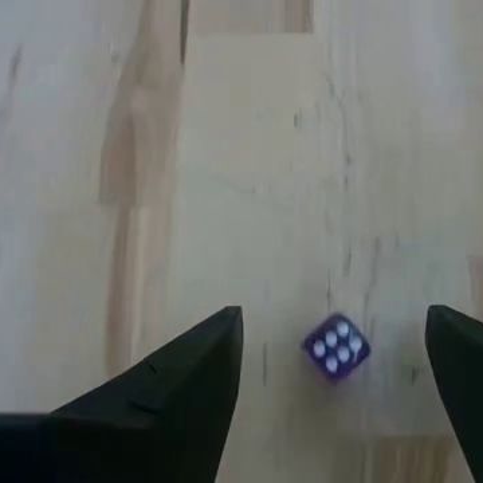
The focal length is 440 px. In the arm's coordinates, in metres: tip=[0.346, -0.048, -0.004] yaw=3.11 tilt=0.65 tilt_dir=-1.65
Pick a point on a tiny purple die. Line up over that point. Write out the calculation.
Tiny purple die: pixel (333, 350)
Spot straight below the gripper: (335, 324)
Gap right in the picture ≈ -0.001 m
Gap up in the picture ≈ -0.007 m
Picture right, in the arm's axes = (cos(yaw), sin(yaw)) = (cos(3.11), sin(3.11)) = (-1.000, 0.032)
Picture up, in the arm's axes = (-sin(yaw), cos(yaw)) = (-0.032, -1.000)
Move = gap right × picture right + gap up × picture up = -0.001 × (-1.000, 0.032) + (-0.007) × (-0.032, -1.000) = (0.001, 0.007) m
Goal = tip + move = (0.346, -0.048) + (0.001, 0.007) = (0.347, -0.041) m
Distance to move = √(0.001² + 0.007²) = 0.007 m
Already lined up (within 0.02 m)? 0.007 < 0.02, so yes
